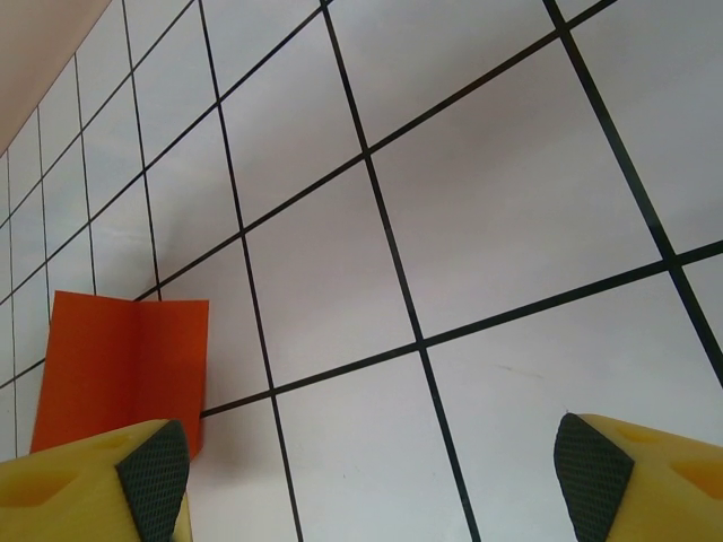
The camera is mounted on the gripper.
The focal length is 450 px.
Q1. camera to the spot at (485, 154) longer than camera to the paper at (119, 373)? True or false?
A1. false

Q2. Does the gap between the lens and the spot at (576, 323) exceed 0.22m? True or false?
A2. false

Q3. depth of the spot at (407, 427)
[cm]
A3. 20

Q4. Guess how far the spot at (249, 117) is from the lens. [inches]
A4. 11

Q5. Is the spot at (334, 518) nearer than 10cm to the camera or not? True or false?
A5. false

